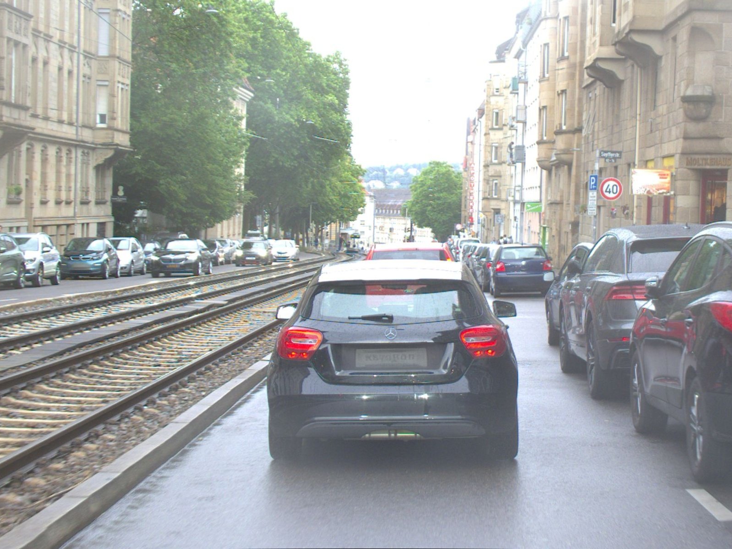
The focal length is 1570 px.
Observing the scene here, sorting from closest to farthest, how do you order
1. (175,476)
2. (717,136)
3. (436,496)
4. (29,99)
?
(436,496)
(175,476)
(717,136)
(29,99)

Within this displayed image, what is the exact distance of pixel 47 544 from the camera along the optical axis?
7.53 meters

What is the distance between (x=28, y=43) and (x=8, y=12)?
2.09 meters

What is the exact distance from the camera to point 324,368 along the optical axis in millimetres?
10425

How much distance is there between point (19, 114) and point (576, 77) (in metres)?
26.9

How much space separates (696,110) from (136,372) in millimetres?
24816

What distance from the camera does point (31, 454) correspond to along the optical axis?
469 inches

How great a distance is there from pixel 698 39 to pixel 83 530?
3439 cm

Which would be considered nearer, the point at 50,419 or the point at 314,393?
the point at 314,393

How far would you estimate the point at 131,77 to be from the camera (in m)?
76.9

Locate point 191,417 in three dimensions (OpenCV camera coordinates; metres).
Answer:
(-1.48, 1.21, 13.36)

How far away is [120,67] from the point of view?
76787 mm

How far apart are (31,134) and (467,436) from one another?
171 feet

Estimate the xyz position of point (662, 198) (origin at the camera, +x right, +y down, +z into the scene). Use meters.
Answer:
(8.95, -2.28, 47.32)

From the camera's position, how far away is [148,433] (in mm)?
12704

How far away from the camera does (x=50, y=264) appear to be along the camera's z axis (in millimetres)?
47480

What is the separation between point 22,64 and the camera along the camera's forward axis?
57658 millimetres

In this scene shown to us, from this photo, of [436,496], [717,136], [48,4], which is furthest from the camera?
[48,4]

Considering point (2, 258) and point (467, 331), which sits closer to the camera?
point (467, 331)

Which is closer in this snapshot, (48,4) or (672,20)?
(672,20)

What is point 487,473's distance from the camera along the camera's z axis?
1037cm

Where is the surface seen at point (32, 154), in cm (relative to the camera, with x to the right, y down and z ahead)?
(-1349, -480, 6335)

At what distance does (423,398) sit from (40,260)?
3847 cm
